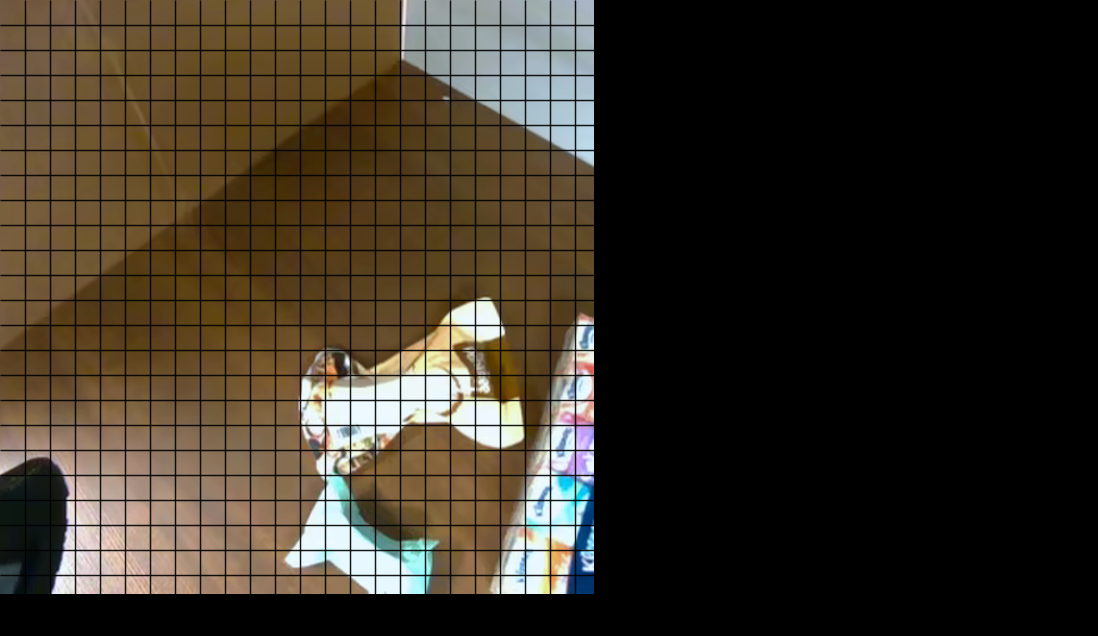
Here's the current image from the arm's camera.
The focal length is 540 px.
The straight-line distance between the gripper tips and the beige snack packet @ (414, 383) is 16.9 in.
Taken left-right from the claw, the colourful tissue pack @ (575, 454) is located 7.1 in right.
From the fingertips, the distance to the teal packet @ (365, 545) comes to 14.9 in.
